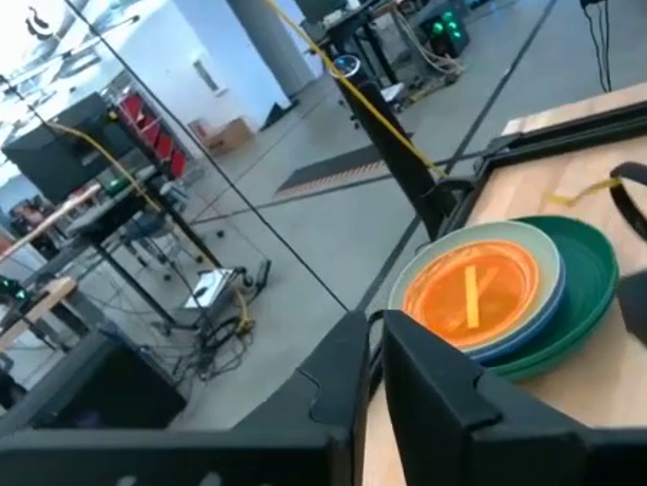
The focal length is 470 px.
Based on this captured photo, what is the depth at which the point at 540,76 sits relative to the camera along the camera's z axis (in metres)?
3.574

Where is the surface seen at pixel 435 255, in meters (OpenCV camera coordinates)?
(0.145, 0.017, 0.593)

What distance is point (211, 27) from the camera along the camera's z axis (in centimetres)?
656.5

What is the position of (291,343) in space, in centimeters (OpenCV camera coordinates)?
(-17.7, 55.9, 257.9)

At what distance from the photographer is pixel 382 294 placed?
8.041 ft

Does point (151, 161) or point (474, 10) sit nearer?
point (151, 161)

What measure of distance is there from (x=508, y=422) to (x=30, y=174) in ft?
10.120

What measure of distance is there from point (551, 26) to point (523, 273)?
4763 mm

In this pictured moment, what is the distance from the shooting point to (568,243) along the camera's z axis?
0.524 meters

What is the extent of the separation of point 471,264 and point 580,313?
14.1 cm

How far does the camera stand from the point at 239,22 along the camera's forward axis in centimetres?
666.5

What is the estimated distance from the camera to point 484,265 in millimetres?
544

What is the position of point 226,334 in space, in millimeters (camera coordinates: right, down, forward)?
(-625, 597, 3021)

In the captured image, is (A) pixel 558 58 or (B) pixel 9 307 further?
(A) pixel 558 58

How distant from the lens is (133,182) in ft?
9.539

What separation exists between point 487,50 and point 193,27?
13.066 ft

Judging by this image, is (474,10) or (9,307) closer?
(9,307)

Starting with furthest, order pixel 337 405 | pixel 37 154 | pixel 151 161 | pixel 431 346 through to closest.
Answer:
pixel 151 161, pixel 37 154, pixel 431 346, pixel 337 405

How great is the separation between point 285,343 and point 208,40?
17.692ft

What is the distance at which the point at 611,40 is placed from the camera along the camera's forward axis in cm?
336.1

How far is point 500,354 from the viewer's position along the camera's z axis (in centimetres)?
43.9

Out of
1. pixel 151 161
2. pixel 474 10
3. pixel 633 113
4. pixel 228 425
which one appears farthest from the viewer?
pixel 474 10

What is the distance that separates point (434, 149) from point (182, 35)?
14.763 ft
